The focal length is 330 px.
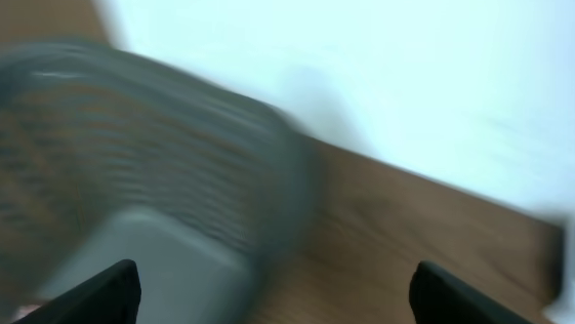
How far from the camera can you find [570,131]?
389mm

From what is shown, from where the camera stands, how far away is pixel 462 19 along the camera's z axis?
0.341 meters

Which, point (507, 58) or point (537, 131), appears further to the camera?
point (537, 131)

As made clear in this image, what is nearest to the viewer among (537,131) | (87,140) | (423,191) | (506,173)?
(87,140)

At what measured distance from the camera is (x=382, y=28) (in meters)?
0.377

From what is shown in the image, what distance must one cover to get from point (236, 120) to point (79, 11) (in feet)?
1.420

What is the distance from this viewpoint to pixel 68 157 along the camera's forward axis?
0.348 metres

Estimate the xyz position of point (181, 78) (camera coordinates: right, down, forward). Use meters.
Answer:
(-0.093, -0.073, 0.289)

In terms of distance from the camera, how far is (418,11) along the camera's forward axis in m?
0.350

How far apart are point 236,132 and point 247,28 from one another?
22.7 centimetres

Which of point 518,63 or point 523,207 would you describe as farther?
point 523,207

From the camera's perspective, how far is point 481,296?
0.073 metres

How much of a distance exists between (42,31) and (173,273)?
16.18 inches

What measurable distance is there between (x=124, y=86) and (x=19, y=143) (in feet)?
0.372

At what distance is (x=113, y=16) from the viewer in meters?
0.521

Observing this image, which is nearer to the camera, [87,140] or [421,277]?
[421,277]

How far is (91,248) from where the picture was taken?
0.421m

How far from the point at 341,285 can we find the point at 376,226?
0.341 feet

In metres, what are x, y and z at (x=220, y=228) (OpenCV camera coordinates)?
(-0.081, 0.080, 0.402)

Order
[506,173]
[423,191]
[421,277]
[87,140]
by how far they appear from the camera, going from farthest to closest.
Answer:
[423,191] > [506,173] > [87,140] > [421,277]

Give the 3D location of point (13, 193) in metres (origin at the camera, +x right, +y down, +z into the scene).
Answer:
(-0.267, 0.030, 0.311)

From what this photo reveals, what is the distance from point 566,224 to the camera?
494 millimetres

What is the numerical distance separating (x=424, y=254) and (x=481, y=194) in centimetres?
13.6
